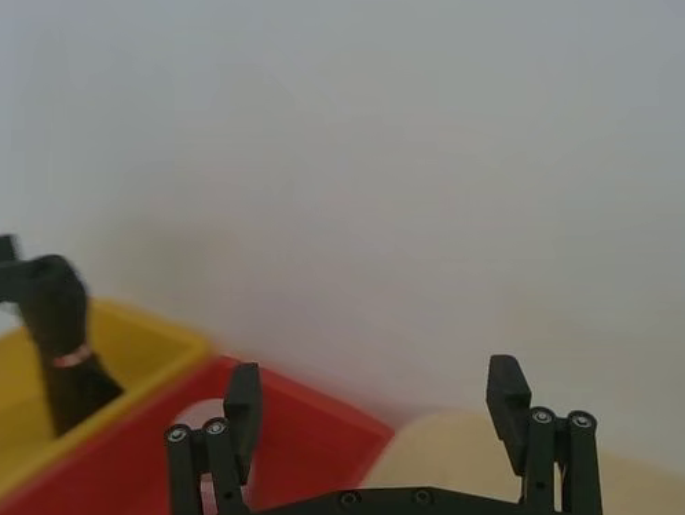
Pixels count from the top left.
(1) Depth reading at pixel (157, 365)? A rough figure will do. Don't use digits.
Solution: Five hundred nine millimetres
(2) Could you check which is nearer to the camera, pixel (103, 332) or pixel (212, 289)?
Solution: Pixel (212, 289)
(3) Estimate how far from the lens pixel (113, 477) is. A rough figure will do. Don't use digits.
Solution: Three hundred eighty-three millimetres
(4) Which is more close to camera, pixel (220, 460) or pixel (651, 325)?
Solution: Pixel (220, 460)
